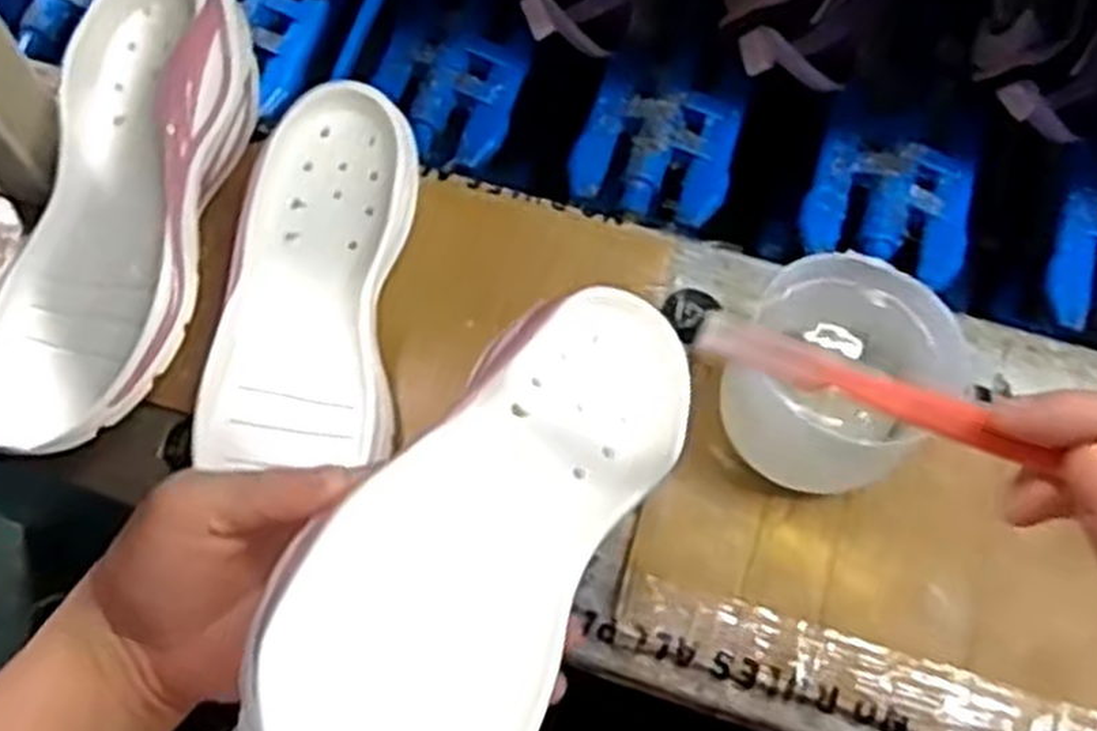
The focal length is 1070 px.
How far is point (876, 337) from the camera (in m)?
0.467
